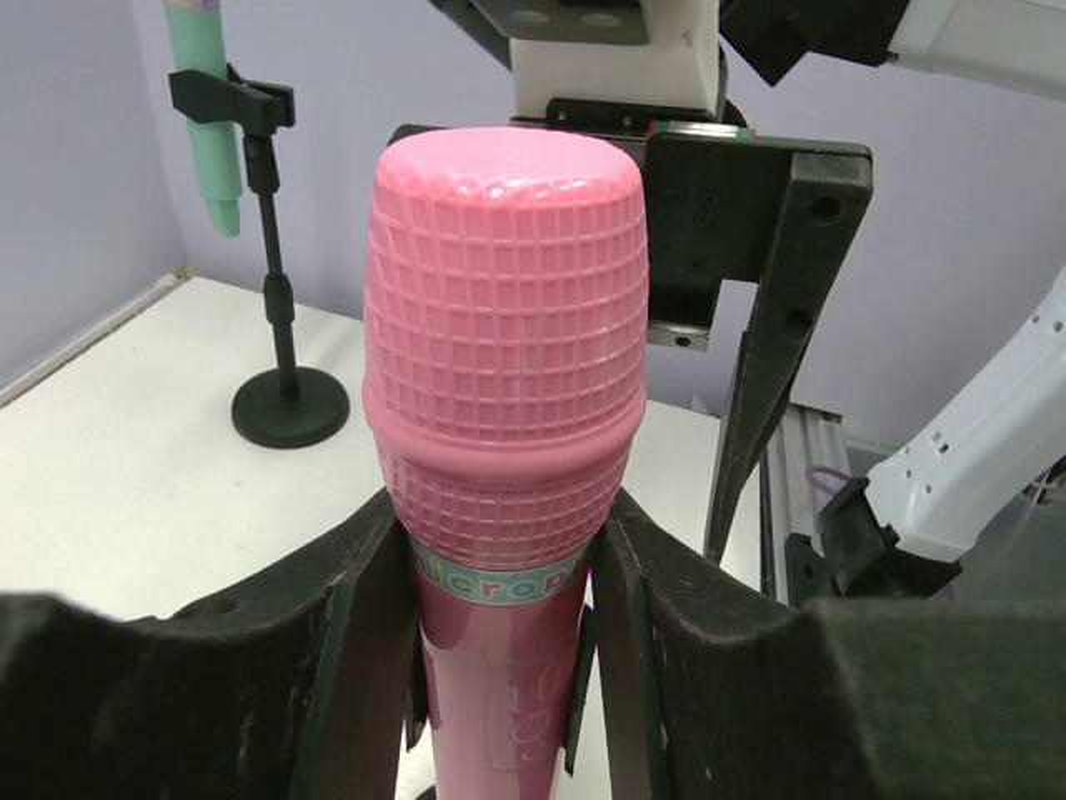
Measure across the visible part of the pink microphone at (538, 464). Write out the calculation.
Actual size ≈ 3.7 cm
Edges: (381, 462), (624, 466)
Apparent size = √((624 - 381)² + (466 - 462)²) = 243 px
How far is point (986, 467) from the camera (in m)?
0.392
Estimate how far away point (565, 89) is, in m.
0.195
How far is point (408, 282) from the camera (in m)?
0.080
